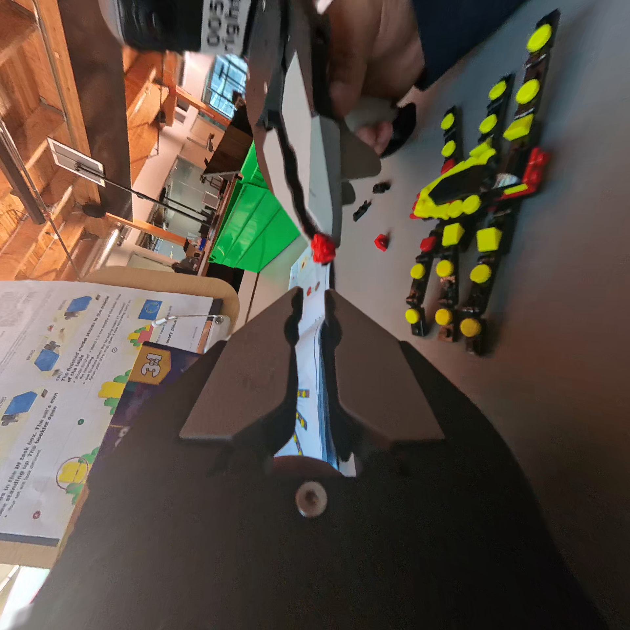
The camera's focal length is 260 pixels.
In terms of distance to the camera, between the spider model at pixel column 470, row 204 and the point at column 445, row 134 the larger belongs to the point at column 445, row 134.
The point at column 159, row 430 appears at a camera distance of 0.066 m.
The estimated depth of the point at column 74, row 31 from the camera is 3.099 m.
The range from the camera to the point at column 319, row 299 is 0.264 m.
